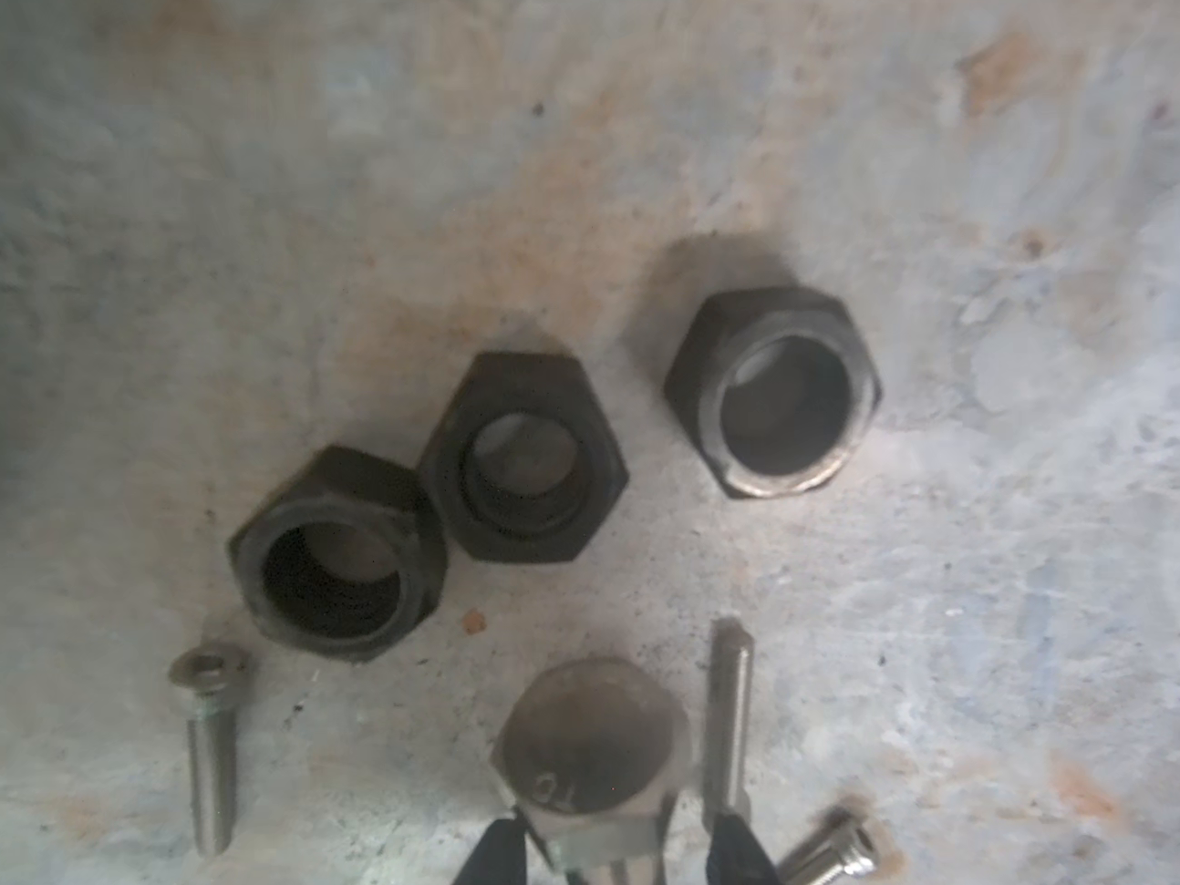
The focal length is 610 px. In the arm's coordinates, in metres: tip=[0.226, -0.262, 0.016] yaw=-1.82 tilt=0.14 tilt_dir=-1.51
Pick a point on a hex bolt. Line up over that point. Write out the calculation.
Hex bolt: at (207, 673)
Going straight down, the gripper lands at: (622, 843)
Offset right in the picture ≈ -0.054 m
Offset up in the picture ≈ 0.031 m
Picture right, in the arm's axes = (cos(yaw), sin(yaw)) = (cos(-1.82), sin(-1.82)) = (-0.247, -0.969)
Picture up, in the arm's axes = (-sin(yaw), cos(yaw)) = (0.969, -0.247)
Move = offset right × picture right + offset up × picture up = -0.054 × (-0.247, -0.969) + 0.031 × (0.969, -0.247) = (0.043, 0.045) m
New position = tip + move = (0.226, -0.262) + (0.043, 0.045) = (0.269, -0.217) m
Distance to move = √(0.043² + 0.045²) = 0.062 m
Lined up to begin with (within 0.02 m)? 0.062 ≥ 0.02, so no
